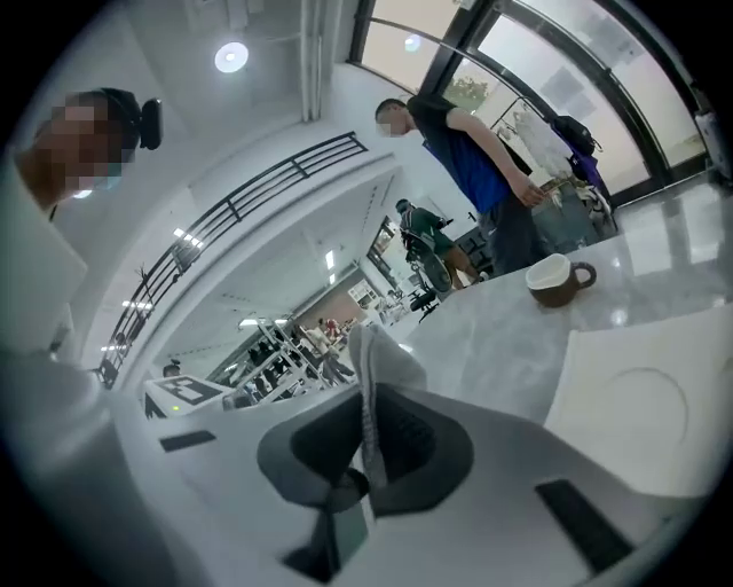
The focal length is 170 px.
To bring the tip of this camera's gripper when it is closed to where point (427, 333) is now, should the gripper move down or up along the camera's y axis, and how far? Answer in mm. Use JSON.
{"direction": "down", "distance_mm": 66}

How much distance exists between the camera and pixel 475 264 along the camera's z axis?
249.3 centimetres

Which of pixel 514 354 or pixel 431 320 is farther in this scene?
pixel 431 320

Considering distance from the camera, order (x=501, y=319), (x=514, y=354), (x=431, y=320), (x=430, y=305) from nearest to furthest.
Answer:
1. (x=514, y=354)
2. (x=501, y=319)
3. (x=431, y=320)
4. (x=430, y=305)

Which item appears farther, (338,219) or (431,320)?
(338,219)

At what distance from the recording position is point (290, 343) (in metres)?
2.536

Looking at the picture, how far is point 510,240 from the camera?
0.628 m

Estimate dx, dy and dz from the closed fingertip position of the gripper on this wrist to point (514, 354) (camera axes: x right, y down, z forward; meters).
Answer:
(0.256, 0.043, 0.132)

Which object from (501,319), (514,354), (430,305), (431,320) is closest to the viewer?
(514,354)

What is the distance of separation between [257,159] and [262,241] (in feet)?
6.154

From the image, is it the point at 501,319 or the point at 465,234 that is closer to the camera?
the point at 501,319

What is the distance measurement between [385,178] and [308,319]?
13.648 ft

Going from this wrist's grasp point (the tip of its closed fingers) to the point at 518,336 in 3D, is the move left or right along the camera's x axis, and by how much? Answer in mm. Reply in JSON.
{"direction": "right", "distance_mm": 286}

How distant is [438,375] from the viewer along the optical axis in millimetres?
354

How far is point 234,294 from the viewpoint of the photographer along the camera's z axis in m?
2.912

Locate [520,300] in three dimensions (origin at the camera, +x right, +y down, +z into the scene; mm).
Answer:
(354, 5, 332)

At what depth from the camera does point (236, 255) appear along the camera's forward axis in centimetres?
193.8

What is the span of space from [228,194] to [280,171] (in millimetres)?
950

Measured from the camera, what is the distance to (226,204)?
2111mm

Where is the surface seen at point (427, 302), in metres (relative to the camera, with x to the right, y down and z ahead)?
(1.116, 0.063, 3.243)

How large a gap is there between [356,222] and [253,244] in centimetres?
303.3

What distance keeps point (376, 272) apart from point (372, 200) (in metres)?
2.147

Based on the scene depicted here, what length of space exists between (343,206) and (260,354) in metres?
2.855

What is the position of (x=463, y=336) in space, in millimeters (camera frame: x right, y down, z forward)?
(239, 96, 408)

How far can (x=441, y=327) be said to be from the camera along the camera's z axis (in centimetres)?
54.0

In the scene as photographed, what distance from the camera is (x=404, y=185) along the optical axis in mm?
2796

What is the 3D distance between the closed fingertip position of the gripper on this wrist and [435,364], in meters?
0.355
